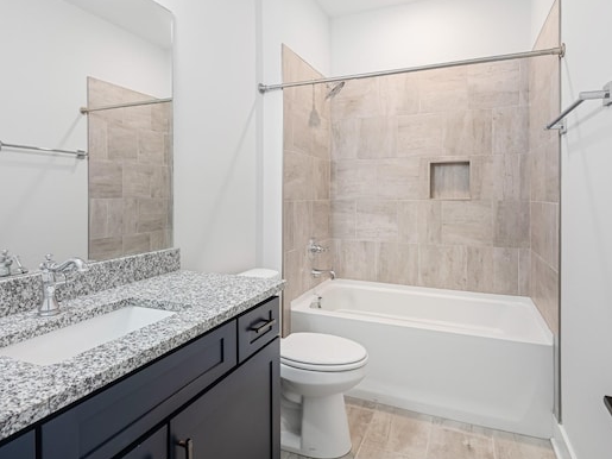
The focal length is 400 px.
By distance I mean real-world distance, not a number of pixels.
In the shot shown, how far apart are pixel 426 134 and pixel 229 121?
1597 millimetres

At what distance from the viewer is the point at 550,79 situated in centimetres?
213

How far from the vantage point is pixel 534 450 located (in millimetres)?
1972

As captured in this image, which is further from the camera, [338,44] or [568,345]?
[338,44]

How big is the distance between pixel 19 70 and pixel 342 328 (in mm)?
2012

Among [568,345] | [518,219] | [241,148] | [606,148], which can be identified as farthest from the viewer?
[518,219]

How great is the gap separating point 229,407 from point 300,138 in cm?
195

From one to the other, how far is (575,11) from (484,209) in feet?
4.77

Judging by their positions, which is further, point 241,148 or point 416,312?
point 416,312

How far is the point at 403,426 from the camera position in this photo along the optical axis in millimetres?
2174

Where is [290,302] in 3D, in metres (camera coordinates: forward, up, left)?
(2.63, -0.48, 0.10)

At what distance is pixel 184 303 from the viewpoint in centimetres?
123

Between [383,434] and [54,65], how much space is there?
2.17m

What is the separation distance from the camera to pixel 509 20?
280cm

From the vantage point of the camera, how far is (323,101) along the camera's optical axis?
124 inches

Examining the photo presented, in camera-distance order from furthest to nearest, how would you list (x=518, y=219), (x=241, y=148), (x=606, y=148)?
1. (x=518, y=219)
2. (x=241, y=148)
3. (x=606, y=148)

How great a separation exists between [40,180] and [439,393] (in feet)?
7.13

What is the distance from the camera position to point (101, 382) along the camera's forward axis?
2.43 ft

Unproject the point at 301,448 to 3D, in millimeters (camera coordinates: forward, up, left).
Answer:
(1949, -1073, 24)

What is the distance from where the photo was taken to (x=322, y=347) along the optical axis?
6.69 ft

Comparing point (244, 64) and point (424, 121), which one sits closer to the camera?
point (244, 64)

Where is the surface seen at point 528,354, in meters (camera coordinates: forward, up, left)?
(2.09, -0.65, -1.16)

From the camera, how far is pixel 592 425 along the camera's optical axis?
4.84ft
